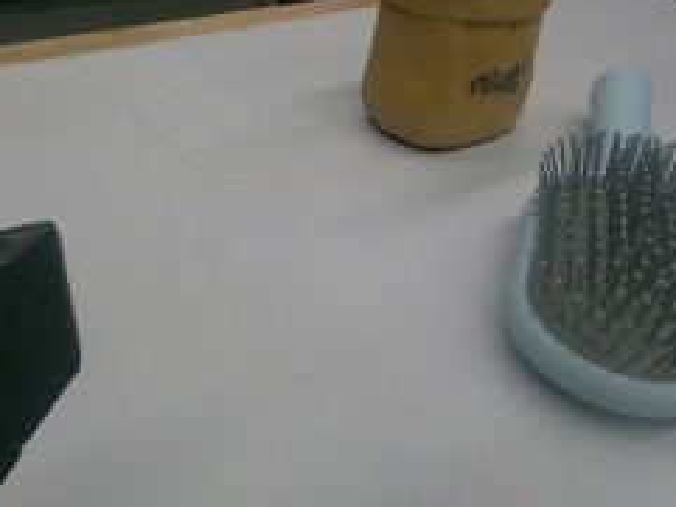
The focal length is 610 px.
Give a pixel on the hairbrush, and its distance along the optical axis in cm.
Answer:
[610,270], 16.4 cm

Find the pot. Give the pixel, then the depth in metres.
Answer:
(455, 43), 0.264 metres

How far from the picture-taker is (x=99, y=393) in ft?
0.546

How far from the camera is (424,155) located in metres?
0.291

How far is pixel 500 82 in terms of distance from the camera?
0.929 ft

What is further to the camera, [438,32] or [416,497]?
[438,32]

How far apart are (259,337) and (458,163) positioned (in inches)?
5.69

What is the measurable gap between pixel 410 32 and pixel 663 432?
0.625 ft

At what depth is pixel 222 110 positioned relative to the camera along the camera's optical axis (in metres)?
0.321

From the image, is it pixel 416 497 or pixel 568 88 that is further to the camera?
pixel 568 88

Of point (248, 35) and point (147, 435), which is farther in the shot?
point (248, 35)

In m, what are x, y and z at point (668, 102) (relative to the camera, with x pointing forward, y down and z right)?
(0.363, -0.090, 0.198)

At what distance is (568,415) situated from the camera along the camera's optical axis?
167mm

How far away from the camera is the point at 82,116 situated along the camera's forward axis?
0.308m

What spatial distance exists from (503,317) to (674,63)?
1.068ft

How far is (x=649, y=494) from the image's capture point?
5.83 inches

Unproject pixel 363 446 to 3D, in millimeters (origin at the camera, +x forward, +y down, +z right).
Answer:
(156, 50, 7)

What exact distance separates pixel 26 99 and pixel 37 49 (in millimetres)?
102

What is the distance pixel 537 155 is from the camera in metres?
0.297
